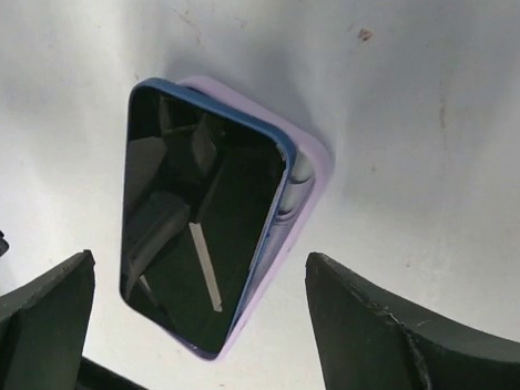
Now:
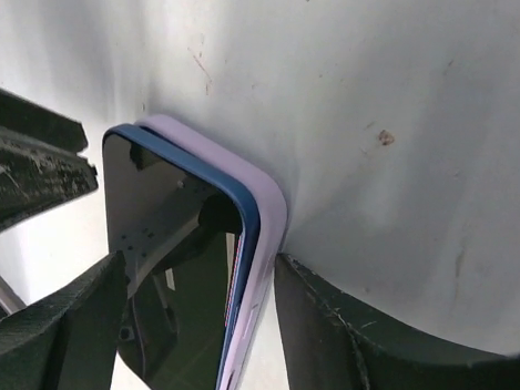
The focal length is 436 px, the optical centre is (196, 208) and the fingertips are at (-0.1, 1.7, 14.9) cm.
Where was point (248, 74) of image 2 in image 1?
[235, 17]
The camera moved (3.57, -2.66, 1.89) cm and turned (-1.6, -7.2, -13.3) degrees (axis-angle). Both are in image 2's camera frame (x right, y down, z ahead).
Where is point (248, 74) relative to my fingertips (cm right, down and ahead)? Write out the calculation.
Same point in image 1: (235, 17)
Lens distortion: small
Without the rotation = (235, 17) rotated by (1.6, 7.2, 13.3) degrees = (338, 18)
Parallax in x = 338 - 248 = 90 px
Pixels from centre = 338 - 196 = 142 px
Depth = (focal length * move right - pixels from centre * move ahead) / parallax = (436 * 3.57 - 142 * 1.89) / 90 = (1556.52 - 268.38) / 90 = 1288.14 / 90 = 14.3 cm
Right of the camera = (x - centre x) * depth / focal length = (248 - 196) * 14.3 / 436 = 1.7 cm
Down from the camera = (y - centre y) * depth / focal length = (74 - 208) * 14.3 / 436 = -4.4 cm
Offset = (right, down, depth) - fingertips = (1.7, -4.4, 14.3) - (-0.1, 1.7, 14.9) = (1.8, -6.1, -0.6) cm
Would the fingertips close on that exact spot? no
